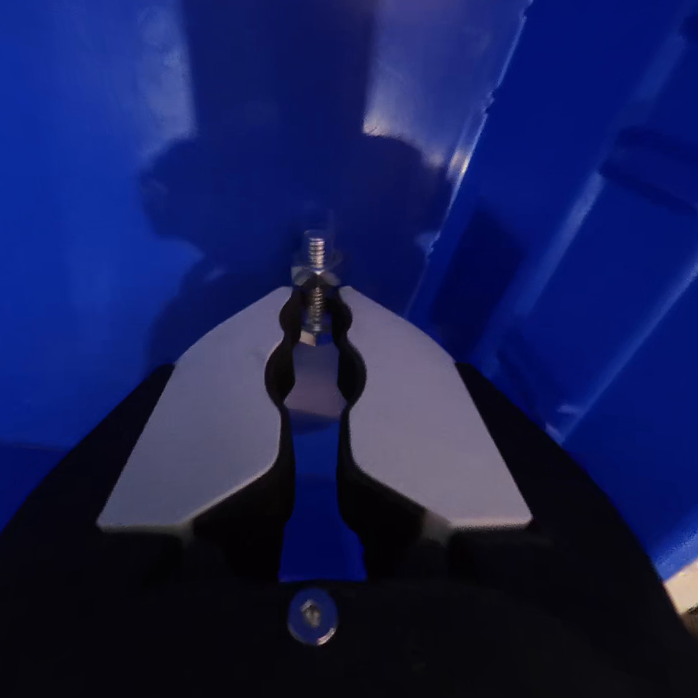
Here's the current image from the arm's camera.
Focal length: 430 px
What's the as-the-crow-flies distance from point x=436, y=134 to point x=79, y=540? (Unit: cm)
approx. 12.7 centimeters
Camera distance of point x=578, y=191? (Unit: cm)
approx. 9.0 centimeters
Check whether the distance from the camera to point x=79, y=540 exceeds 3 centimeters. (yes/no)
yes
